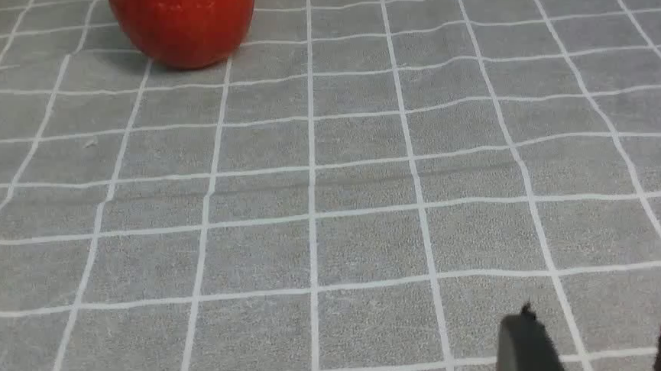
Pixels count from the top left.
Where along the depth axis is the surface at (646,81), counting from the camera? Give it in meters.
0.379 meters from the camera.
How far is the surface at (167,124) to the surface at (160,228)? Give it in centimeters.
About 8.3 centimeters.
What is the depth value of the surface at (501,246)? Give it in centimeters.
It's about 29.6 centimeters away.
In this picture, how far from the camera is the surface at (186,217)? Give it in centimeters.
Depth: 32.6 centimeters.
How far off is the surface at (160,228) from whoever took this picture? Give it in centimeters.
It's 32.1 centimeters away.
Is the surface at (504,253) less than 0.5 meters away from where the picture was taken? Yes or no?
yes
